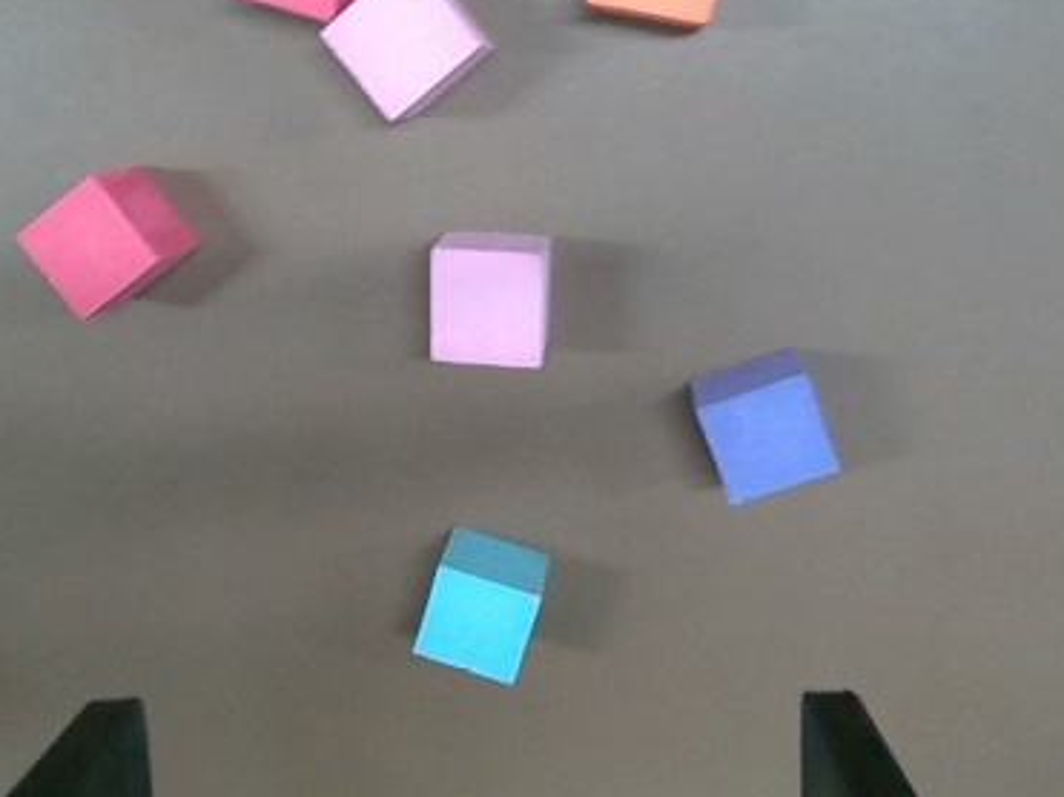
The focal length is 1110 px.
The gripper's maximum opening is 3.7 cm. Is the light blue block near (483, 603) narrow enough to go between the fingers?
A) No
B) Yes
A
Picture-wise, does getting the pink matte foam cube near (408, 41) to the light blue block near (483, 603) require moving it down or up?
A) down
B) up
A
